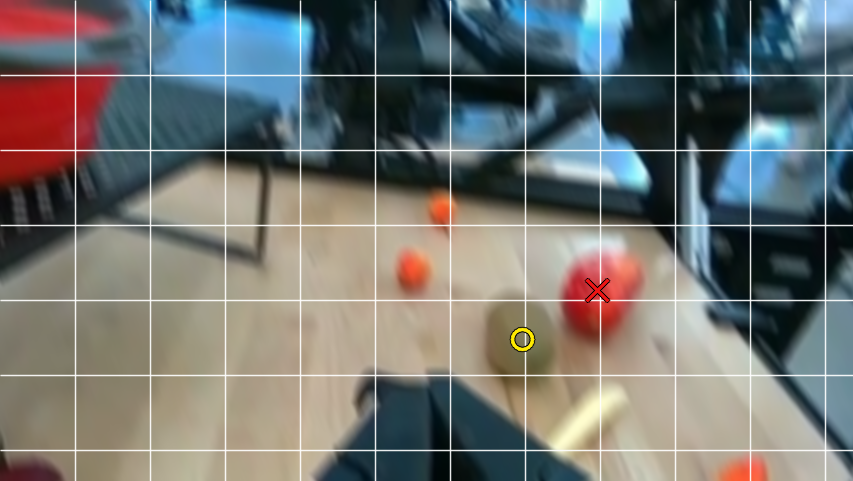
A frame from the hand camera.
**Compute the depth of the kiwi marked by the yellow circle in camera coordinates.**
0.467 m

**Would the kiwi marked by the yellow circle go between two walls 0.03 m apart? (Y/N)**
N

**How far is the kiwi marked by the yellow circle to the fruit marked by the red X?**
0.106 m

